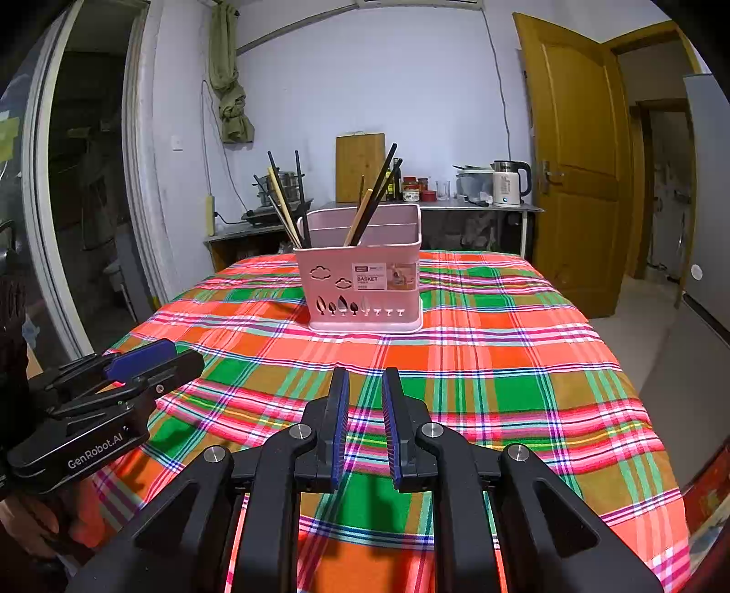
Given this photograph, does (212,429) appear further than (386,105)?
No

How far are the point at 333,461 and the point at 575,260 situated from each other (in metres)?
1.819

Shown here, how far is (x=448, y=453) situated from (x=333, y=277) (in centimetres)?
27.4

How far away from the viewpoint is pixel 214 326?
0.380 metres

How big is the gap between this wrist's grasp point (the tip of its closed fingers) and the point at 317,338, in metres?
0.219

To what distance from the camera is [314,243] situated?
1.151 feet

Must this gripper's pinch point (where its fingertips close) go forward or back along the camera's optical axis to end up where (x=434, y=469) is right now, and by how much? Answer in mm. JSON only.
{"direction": "back", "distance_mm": 65}

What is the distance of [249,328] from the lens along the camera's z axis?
1.212 ft

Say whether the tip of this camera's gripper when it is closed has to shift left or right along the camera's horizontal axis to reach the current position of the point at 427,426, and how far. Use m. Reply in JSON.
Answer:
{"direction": "right", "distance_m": 0.018}

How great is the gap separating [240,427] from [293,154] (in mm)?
1814

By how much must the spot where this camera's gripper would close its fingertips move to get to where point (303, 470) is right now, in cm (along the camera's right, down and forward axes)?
(-1.7, 0.7, -6.4)

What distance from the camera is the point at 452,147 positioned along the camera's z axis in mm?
1483

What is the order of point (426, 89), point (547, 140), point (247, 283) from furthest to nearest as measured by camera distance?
1. point (426, 89)
2. point (547, 140)
3. point (247, 283)

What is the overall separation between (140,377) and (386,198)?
5.555 ft

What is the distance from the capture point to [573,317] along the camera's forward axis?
0.297 m

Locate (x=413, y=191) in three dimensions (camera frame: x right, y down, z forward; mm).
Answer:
(295, -666, 1528)

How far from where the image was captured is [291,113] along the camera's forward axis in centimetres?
148.5

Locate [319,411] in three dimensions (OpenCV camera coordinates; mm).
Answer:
(-15, 37, 92)

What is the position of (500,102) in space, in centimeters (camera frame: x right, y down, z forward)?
(87.7, -129.8, 128.2)

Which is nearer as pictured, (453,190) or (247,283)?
(247,283)

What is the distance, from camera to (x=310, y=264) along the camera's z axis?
0.320m

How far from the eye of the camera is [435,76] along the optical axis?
1.276 metres

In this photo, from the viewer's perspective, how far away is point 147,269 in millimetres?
1197

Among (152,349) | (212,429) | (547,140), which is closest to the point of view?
(152,349)

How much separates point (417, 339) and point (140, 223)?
1.502 metres

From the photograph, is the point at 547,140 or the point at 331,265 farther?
the point at 547,140
